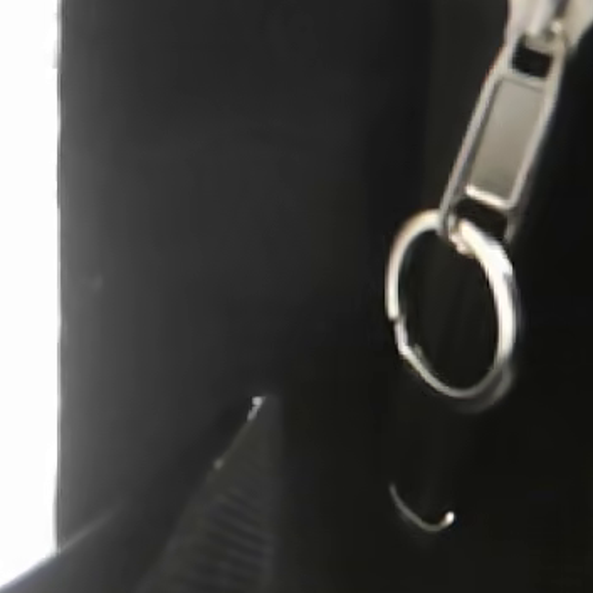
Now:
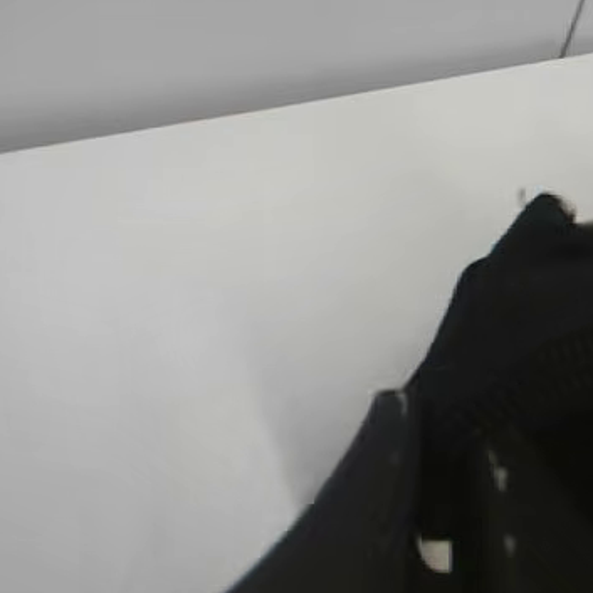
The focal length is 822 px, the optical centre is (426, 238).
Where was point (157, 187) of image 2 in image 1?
out of view
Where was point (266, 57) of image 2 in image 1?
out of view
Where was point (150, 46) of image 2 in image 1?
out of view
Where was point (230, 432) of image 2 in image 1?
out of view
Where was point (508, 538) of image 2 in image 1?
on the gripper
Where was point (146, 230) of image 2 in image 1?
out of view
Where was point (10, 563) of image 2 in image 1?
out of view
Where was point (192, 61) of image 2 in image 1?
out of view
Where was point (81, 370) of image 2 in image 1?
out of view
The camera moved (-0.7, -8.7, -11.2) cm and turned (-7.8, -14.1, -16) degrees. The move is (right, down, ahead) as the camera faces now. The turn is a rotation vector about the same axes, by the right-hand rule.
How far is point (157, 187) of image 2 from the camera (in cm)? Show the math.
Same point in image 1: out of view, so can't triangulate
Depth ≈ 40.2 cm
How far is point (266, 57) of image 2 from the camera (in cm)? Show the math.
Same point in image 1: out of view, so can't triangulate
Depth ≈ 46.7 cm
